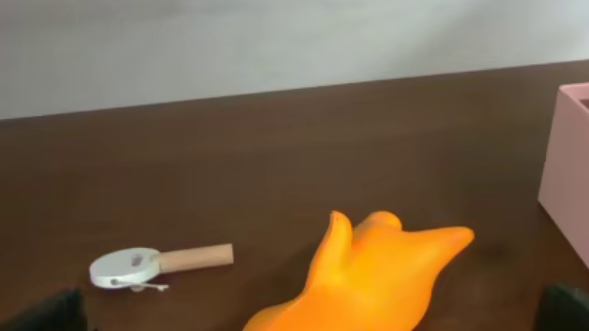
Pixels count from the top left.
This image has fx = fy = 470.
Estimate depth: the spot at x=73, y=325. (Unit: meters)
0.093 m
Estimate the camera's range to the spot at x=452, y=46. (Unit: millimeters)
585 mm
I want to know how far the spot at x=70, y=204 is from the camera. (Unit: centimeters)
45.1 cm
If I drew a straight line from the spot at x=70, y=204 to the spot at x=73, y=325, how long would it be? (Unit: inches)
15.5 in
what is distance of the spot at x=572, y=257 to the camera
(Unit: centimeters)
31.6 cm
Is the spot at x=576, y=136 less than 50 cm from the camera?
Yes
